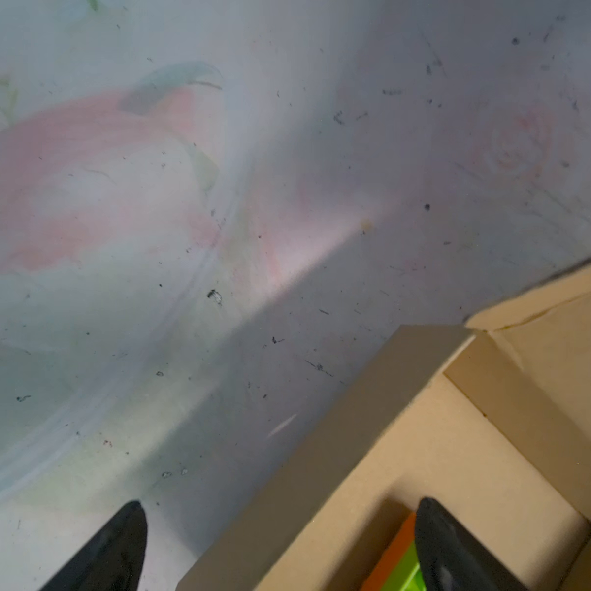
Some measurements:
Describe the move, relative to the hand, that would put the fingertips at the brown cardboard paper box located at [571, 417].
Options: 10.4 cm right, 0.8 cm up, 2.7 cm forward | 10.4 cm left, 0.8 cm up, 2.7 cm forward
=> 10.4 cm right, 0.8 cm up, 2.7 cm forward
